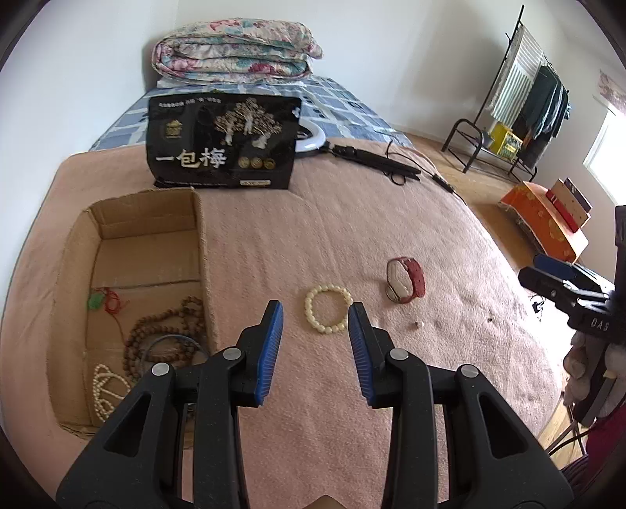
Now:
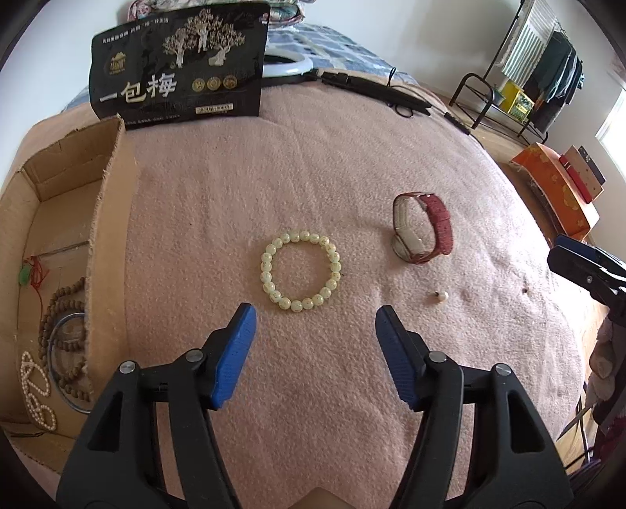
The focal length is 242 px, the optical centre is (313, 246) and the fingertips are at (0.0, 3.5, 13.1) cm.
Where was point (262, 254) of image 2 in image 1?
[305, 298]
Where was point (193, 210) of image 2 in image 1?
[253, 267]
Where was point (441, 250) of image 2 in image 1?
[416, 295]
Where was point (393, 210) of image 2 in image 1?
[386, 268]
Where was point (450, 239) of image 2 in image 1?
[423, 287]
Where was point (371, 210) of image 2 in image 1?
[372, 268]
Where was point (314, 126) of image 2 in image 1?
[330, 200]
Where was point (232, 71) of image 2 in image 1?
[271, 154]
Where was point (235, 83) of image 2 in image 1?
[273, 164]
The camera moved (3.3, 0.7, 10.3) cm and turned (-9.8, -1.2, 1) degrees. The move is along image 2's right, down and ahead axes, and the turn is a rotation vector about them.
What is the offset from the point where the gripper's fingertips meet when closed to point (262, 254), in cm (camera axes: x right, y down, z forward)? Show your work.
Match in image 1: (305, 298)
Lens distortion: small
Corrected for the turn = (305, 298) rotated by (9.8, 1.2, -1) degrees = (311, 256)
Disparity in x = 311 − 262 = 49 px
Pixels from centre = 311 − 313 = -2 px
Depth = (focal length × move right − pixels from centre × move ahead) ÷ disparity = (242 × 3.3 − (-2) × 10.3) ÷ 49 = (798.6 − (-20.6)) ÷ 49 = 819.2 ÷ 49 = 16.7 cm
Right of the camera = (x − centre x) × depth ÷ focal length = (262 − 313) × 16.7 ÷ 242 = -3.5 cm
Down from the camera = (y − centre y) × depth ÷ focal length = (254 − 246) × 16.7 ÷ 242 = 0.6 cm
From the fingertips = (right, down, depth) − fingertips = (-3.5, 0.6, 16.7) − (0.0, 3.5, 13.1) = (-3.5, -2.9, 3.6) cm
Between the fingers? no
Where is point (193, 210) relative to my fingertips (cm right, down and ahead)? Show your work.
Match in image 1: (253, 267)
Lens distortion: too large to triangulate
Depth by eye ≈ 17.9 cm
Right of the camera ≈ -9.8 cm
Down from the camera ≈ -3.0 cm
From the fingertips = (right, down, depth) − fingertips = (-9.8, -3.0, 17.9) − (0.0, 3.5, 13.1) = (-9.8, -6.5, 4.8) cm
Between the fingers? no
